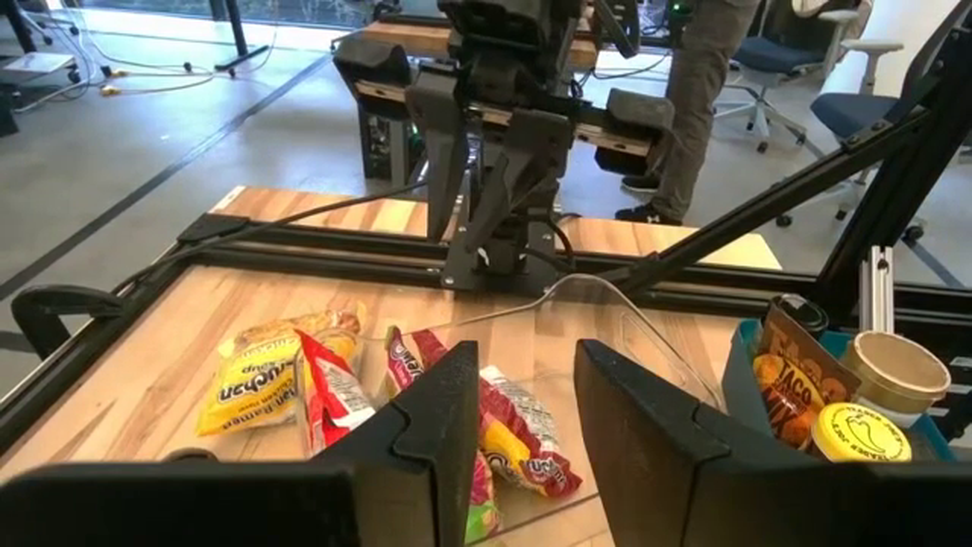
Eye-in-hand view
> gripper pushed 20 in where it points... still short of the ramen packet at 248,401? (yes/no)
no
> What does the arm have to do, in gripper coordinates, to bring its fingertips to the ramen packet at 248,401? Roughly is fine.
left: 19 cm, down: 16 cm, forward: 22 cm
